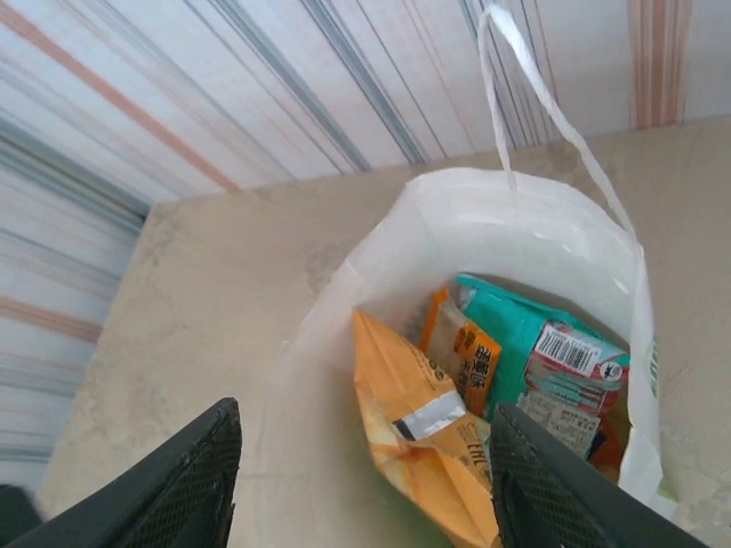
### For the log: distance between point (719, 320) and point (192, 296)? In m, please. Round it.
Close to 0.68 metres.

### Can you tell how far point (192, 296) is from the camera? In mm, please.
I'd say 731 millimetres.

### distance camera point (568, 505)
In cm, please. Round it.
I'd say 6 centimetres.

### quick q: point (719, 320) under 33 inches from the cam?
yes

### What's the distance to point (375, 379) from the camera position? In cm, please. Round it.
The camera is 28 centimetres from point (375, 379).

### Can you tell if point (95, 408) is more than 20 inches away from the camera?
yes

